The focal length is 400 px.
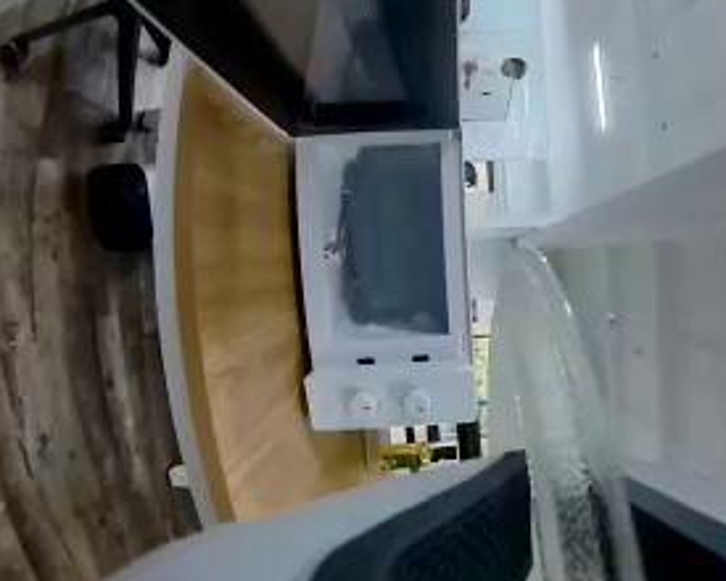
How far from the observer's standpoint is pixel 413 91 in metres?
0.461

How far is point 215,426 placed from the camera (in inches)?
17.25

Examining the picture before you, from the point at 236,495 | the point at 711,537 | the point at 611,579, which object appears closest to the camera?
the point at 711,537

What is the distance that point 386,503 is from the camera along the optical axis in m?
0.087

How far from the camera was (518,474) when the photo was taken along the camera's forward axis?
0.093m

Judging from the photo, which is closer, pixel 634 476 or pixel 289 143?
pixel 634 476

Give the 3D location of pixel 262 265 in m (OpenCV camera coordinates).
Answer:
(-0.134, -0.032, 0.569)

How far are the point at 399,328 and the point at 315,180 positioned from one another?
0.254 metres

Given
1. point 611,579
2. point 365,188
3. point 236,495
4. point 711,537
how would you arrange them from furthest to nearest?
1. point 365,188
2. point 236,495
3. point 611,579
4. point 711,537

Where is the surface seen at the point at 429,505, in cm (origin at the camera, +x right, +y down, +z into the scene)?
(1.1, 4.7, 8.3)

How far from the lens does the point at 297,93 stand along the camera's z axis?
492 millimetres

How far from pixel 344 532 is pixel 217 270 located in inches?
16.63

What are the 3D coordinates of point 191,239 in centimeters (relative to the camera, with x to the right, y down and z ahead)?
(-17.3, -4.8, 42.4)

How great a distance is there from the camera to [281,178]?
61.6 centimetres

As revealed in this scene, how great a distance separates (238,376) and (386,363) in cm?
22.5

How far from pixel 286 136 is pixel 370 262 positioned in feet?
0.762

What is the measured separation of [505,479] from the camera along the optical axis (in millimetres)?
91

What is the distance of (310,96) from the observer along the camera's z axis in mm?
504

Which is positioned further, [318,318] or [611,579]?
[318,318]

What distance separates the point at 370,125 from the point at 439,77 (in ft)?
0.509

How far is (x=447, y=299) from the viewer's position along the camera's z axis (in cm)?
59.7

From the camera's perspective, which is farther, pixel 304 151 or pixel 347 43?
pixel 304 151

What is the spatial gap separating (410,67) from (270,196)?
0.276 m
